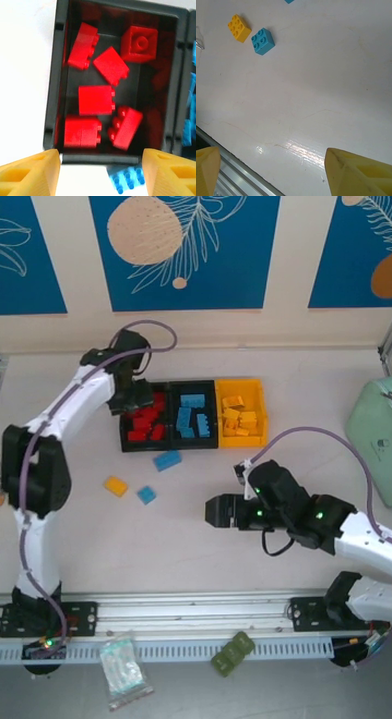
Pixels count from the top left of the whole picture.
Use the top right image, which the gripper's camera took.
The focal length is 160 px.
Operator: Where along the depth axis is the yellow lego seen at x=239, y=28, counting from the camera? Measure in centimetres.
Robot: 30.7 centimetres
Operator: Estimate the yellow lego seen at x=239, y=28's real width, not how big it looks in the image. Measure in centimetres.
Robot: 3.6 centimetres
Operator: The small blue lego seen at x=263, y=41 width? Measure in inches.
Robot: 1.5 inches
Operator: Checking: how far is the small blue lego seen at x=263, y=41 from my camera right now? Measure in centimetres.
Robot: 26.7 centimetres
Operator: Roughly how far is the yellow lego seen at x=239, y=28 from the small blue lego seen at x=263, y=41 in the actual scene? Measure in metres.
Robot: 0.074 metres
